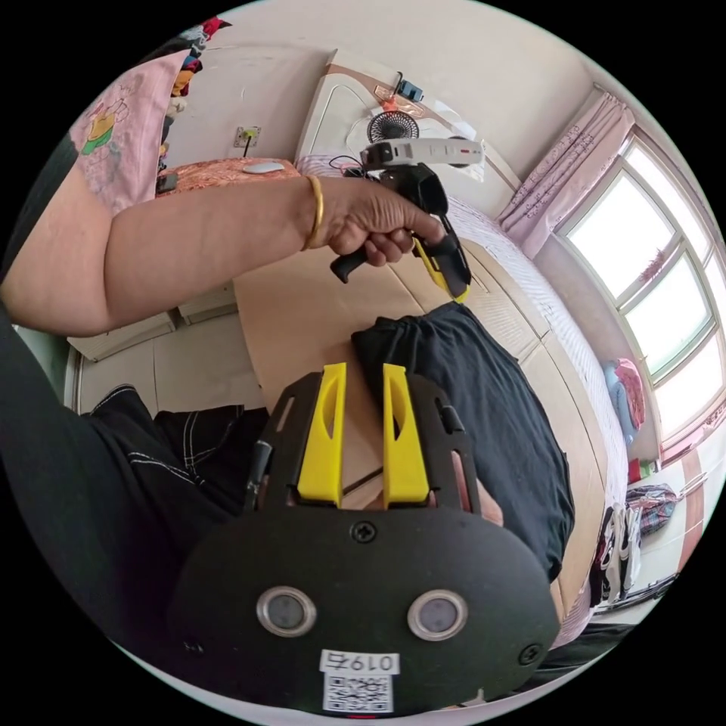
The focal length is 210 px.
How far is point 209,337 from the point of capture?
105.9 centimetres

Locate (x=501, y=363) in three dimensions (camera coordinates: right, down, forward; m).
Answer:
(0.337, -0.016, 0.472)

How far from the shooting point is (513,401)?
1.396 ft

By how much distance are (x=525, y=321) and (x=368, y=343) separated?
2.887ft

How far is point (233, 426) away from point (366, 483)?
0.214m

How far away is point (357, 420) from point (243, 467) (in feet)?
0.569

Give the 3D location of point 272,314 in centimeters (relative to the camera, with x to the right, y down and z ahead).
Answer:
(-15.5, -9.0, 32.5)

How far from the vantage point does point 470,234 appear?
124.6 centimetres

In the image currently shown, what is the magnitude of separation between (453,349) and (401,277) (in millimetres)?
239

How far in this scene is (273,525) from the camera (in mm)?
45

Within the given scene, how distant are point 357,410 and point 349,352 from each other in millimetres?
96

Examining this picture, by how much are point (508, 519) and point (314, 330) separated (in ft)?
1.473

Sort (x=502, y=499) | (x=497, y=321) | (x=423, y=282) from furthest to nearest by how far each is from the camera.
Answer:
1. (x=497, y=321)
2. (x=423, y=282)
3. (x=502, y=499)

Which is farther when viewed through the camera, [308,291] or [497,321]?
[497,321]

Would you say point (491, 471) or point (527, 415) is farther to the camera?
point (527, 415)

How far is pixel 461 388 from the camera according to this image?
34.5cm

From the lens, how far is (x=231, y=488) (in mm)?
219

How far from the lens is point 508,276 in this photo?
1050 mm

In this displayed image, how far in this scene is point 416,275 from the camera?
54.4 cm

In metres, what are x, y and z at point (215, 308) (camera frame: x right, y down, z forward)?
(-0.924, -0.372, 1.079)

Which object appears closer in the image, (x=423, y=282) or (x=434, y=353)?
(x=434, y=353)

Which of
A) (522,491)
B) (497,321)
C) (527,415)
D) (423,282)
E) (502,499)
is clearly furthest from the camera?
(497,321)

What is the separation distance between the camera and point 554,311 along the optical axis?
143.1 cm
